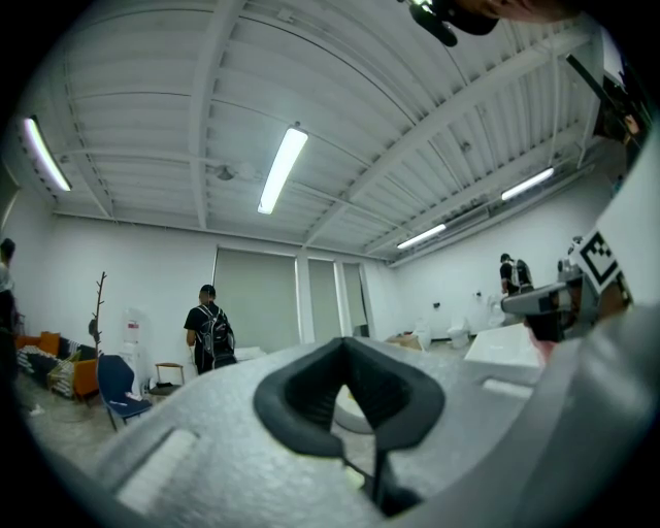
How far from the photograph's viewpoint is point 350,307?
3784 mm

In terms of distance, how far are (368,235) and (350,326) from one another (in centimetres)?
214.0

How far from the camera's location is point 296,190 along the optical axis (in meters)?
2.03

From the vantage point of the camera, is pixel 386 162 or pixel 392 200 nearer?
pixel 386 162

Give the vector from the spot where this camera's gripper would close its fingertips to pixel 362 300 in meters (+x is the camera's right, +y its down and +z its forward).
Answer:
(0.659, 1.029, 3.996)

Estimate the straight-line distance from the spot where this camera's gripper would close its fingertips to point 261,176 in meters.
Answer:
1.85

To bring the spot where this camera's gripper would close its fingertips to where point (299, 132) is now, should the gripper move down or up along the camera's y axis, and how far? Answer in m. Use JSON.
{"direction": "up", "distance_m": 1.065}

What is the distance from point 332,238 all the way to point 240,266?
199.8 cm

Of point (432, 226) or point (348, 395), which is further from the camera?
point (432, 226)

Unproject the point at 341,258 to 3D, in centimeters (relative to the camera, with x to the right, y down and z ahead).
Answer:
(10.7, -5.9, 402.9)

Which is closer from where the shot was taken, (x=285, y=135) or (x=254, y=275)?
(x=285, y=135)

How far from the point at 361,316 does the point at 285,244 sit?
8.477ft

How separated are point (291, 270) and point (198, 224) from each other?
1.92 meters

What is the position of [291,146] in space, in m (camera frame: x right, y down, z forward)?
(-0.393, -0.963, 1.121)

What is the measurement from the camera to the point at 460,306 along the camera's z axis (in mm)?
3309

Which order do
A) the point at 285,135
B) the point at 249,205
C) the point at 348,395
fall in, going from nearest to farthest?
1. the point at 285,135
2. the point at 348,395
3. the point at 249,205

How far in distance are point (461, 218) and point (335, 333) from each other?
149.64 inches

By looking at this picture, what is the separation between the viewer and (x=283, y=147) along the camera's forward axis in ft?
3.66

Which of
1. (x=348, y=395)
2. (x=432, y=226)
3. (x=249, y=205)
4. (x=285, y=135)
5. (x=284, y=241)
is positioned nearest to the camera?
(x=285, y=135)

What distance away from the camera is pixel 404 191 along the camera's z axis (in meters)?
2.31

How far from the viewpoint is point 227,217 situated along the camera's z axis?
2.24 meters

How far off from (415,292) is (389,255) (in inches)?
54.69

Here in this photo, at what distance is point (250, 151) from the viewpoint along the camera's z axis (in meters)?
1.34

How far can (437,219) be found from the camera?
316.4cm

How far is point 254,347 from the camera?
2223 mm

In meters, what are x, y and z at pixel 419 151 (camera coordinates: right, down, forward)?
(1.019, -1.375, 1.591)

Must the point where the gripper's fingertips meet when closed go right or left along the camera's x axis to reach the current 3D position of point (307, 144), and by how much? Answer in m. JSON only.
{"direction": "left", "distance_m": 0.326}
